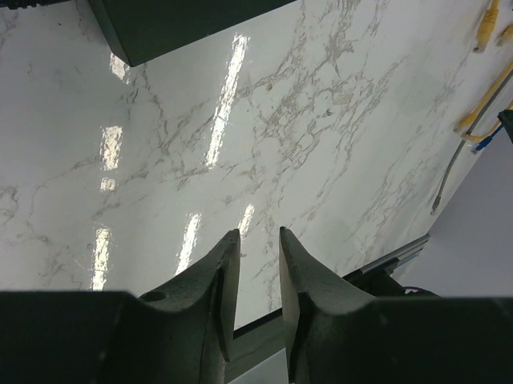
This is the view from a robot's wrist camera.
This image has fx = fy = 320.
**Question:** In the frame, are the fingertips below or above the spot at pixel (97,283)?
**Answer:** Above

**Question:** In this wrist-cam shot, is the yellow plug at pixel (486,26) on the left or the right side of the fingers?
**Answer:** Right

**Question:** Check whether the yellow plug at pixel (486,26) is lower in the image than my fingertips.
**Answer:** No

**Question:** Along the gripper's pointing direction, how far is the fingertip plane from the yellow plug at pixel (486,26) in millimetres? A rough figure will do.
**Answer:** 273 mm

